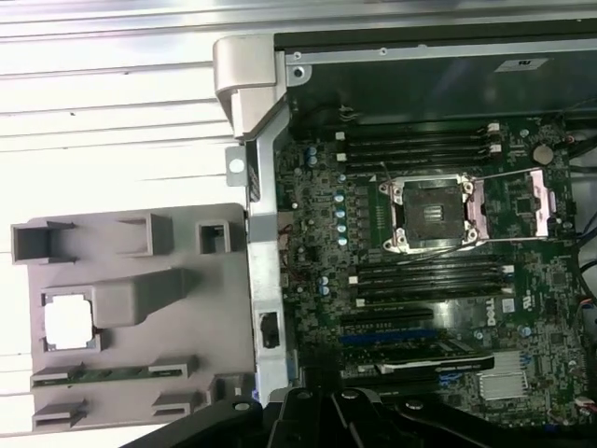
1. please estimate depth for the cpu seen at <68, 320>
Estimated at 346 mm.
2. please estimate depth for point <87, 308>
Estimated at 347 mm.
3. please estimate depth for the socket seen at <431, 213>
Estimated at 357 mm.
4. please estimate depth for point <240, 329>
Estimated at 365 mm.
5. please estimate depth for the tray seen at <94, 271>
Estimated at 363 mm.
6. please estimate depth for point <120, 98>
Estimated at 377 mm.
